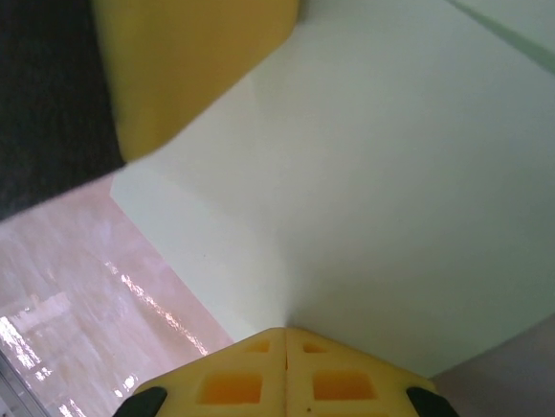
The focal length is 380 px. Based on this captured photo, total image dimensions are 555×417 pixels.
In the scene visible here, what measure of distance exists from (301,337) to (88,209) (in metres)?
0.092

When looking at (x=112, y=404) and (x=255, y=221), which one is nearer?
(x=255, y=221)

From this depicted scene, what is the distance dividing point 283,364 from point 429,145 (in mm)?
48

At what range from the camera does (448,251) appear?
6.4 centimetres

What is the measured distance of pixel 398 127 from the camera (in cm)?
6.3

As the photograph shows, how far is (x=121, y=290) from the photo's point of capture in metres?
0.137

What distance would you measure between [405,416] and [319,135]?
4.9 cm

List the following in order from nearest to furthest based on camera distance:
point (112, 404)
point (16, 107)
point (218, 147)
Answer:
point (16, 107), point (218, 147), point (112, 404)

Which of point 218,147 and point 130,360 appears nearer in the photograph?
point 218,147

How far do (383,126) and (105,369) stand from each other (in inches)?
6.42

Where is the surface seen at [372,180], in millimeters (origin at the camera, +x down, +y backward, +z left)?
(-5, -68, -17)

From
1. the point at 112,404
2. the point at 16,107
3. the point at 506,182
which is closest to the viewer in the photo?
the point at 16,107

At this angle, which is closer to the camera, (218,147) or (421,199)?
(421,199)

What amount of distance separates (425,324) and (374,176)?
30 millimetres

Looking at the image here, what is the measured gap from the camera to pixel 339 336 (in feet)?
0.274

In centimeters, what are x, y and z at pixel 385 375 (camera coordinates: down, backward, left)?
(3.0, -6.8, -2.0)

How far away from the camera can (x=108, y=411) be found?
180 millimetres

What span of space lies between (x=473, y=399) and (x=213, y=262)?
66mm

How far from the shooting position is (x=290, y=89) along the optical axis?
0.072 meters

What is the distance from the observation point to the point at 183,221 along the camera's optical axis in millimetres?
104

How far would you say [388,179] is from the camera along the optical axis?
0.066 m

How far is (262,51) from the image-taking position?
0.197 ft

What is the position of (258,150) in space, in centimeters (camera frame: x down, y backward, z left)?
(-1.2, -8.1, 0.4)
